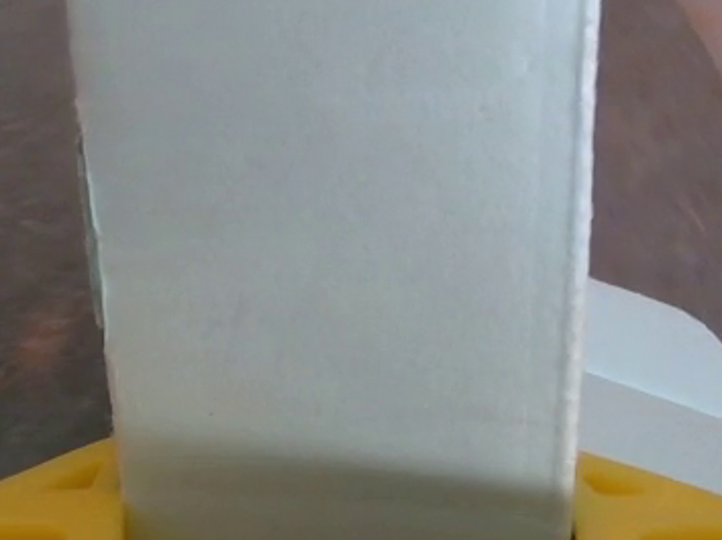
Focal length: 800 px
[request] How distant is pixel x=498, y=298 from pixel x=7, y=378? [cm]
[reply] 17.5 cm.
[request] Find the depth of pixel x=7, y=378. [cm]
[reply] 20.4 cm.
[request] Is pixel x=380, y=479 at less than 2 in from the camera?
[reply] No.
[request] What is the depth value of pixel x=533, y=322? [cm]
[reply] 6.4 cm.
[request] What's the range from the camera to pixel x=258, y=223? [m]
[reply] 0.063 m.
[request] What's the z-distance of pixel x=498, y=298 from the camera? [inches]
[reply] 2.5 in.
